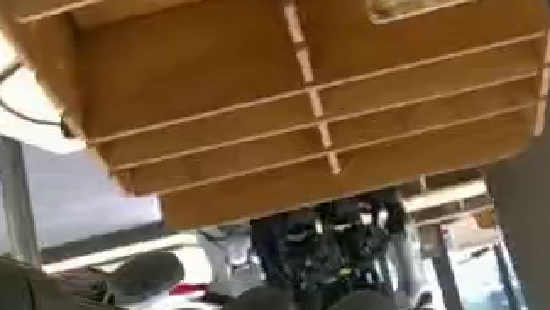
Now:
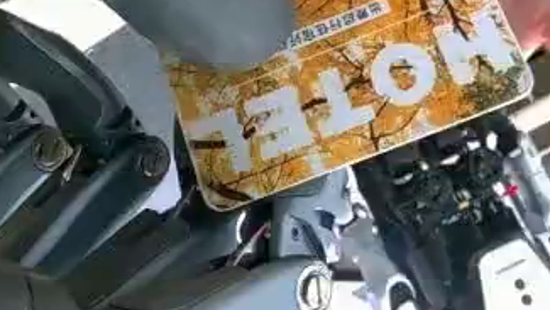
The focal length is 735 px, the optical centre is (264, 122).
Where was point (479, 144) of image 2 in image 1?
[371, 220]
